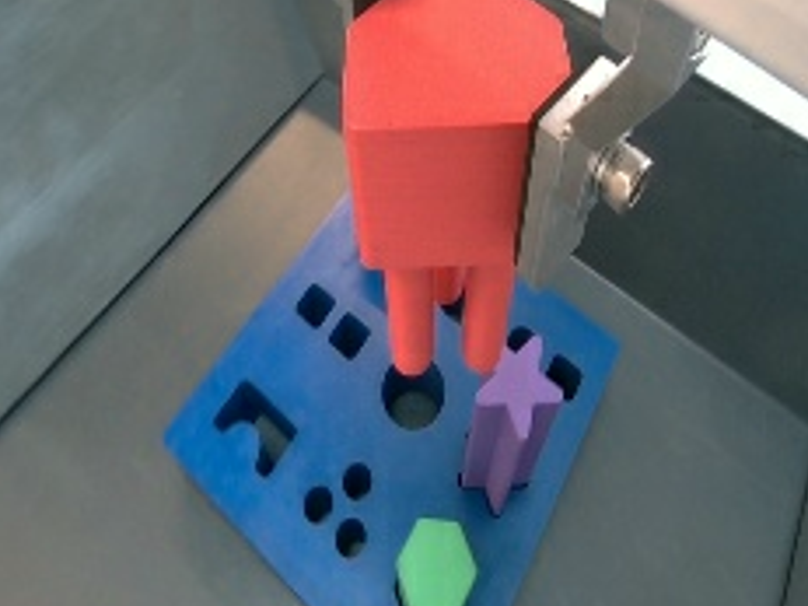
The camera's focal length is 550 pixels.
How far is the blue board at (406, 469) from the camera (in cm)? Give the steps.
True size ≈ 23.5 cm
Endpoints: (208, 377), (541, 532)
Apparent size = sqrt((541 - 208)^2 + (532 - 377)^2) = 367 px
Depth = focal length * true size / apparent size = 550 * 23.5 / 367 = 35.2 cm
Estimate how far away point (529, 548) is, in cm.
33.4
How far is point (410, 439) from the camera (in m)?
0.36
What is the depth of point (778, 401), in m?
0.43
